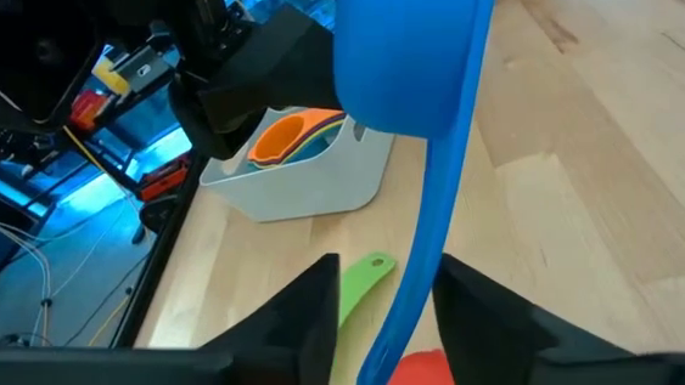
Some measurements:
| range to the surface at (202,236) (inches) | 20.6 |
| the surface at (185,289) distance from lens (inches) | 18.3 |
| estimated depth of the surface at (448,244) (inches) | 12.1 |
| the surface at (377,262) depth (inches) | 12.9 |
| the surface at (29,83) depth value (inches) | 4.5 |
